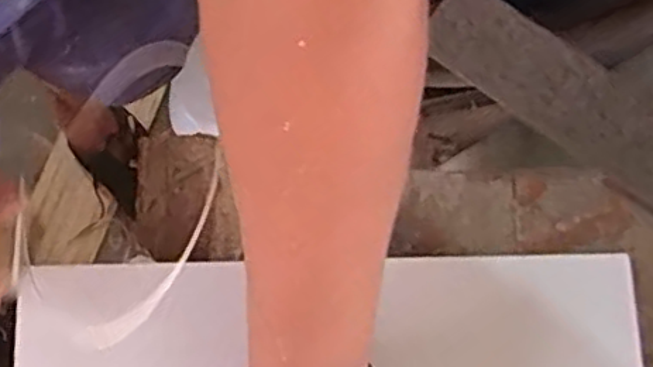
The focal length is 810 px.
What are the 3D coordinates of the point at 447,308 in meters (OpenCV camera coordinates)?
(0.064, 0.066, 0.447)

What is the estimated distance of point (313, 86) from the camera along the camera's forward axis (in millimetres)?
229

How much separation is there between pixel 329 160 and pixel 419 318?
0.714 feet

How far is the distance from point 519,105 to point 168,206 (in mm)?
212

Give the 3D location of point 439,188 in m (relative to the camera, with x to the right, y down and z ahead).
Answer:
(0.064, 0.002, 0.477)

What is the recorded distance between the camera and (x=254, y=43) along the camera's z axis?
0.23 metres

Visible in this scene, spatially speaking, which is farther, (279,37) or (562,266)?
(562,266)

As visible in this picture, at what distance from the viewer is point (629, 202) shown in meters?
0.48

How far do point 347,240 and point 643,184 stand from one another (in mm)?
243

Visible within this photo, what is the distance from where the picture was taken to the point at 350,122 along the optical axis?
0.24 meters

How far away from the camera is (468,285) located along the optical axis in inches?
17.67

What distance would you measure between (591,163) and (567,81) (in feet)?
0.16

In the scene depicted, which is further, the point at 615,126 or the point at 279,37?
the point at 615,126

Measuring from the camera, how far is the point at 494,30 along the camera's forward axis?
1.589ft

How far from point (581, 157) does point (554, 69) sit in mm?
53

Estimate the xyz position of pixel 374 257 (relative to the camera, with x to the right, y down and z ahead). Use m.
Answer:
(0.019, 0.029, 0.332)

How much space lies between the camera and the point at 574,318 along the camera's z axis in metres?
0.45

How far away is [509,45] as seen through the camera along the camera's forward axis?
485mm

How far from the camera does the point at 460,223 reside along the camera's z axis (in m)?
0.47
